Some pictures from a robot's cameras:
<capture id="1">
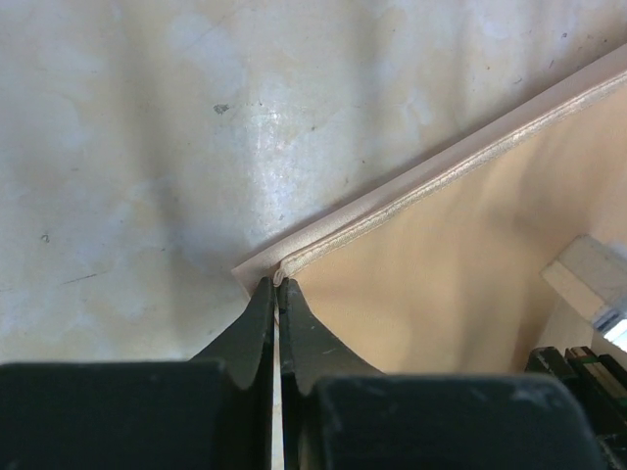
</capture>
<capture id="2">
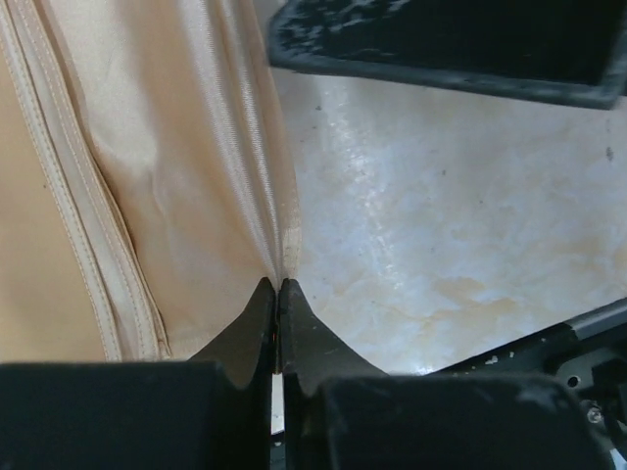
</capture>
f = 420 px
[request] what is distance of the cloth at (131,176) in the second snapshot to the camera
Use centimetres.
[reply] roughly 17.9 cm
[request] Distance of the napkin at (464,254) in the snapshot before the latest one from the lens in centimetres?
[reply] roughly 19.4 cm
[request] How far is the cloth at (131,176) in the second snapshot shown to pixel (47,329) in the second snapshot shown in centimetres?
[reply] roughly 8.7 cm
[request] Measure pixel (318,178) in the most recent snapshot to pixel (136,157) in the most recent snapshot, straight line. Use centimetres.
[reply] roughly 8.5 cm
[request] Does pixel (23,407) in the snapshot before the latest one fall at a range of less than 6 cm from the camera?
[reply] yes
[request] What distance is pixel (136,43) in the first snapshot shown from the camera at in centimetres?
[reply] roughly 11.2 cm
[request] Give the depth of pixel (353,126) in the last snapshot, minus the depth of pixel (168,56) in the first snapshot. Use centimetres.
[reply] 8.9 cm
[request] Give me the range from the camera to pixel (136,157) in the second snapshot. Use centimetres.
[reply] roughly 17.6 cm
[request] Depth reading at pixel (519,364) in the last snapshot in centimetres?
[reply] roughly 25.1 cm
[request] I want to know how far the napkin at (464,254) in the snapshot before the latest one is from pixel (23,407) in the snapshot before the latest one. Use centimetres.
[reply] roughly 18.6 cm
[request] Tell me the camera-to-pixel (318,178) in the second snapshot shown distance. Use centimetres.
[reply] roughly 20.8 cm
